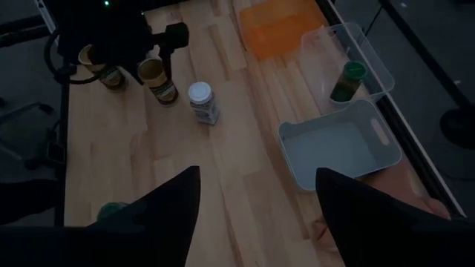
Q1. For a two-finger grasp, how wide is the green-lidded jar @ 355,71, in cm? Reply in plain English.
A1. A gripper closing on the green-lidded jar @ 355,71 needs an opening of about 4.1 centimetres.

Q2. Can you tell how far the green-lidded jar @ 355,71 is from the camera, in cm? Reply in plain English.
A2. As far as I can tell, the green-lidded jar @ 355,71 is 46.0 centimetres from the camera.

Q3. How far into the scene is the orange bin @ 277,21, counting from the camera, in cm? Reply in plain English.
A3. The range from the camera to the orange bin @ 277,21 is 67.5 centimetres.

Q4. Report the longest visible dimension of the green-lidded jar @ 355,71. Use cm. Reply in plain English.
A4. The overall length of the green-lidded jar @ 355,71 works out to 9.4 centimetres.

